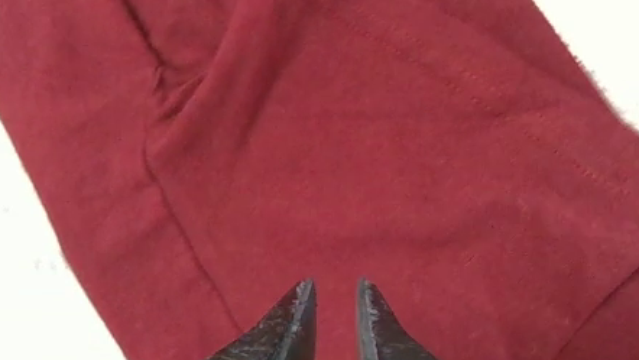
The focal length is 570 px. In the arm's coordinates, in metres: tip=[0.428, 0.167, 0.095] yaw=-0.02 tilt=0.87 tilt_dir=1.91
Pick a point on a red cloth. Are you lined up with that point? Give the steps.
Red cloth: at (258, 87)
Spot straight below the gripper: (406, 263)
Offset right in the image ≈ -0.060 m
Offset up in the image ≈ 0.066 m
Image right, in the arm's axes = (cos(yaw), sin(yaw)) = (cos(-0.02), sin(-0.02)) = (1.000, -0.020)
Image up, in the arm's axes = (-sin(yaw), cos(yaw)) = (0.020, 1.000)
Move = offset right × image right + offset up × image up = -0.060 × (1.000, -0.020) + 0.066 × (0.020, 1.000) = (-0.059, 0.067) m
New position = tip + move = (0.428, 0.167) + (-0.059, 0.067) = (0.369, 0.234) m
Length of the move = √((-0.059)² + 0.067²) = 0.089 m
Lined up (within 0.02 m)? 0.089 ≥ 0.02, so no
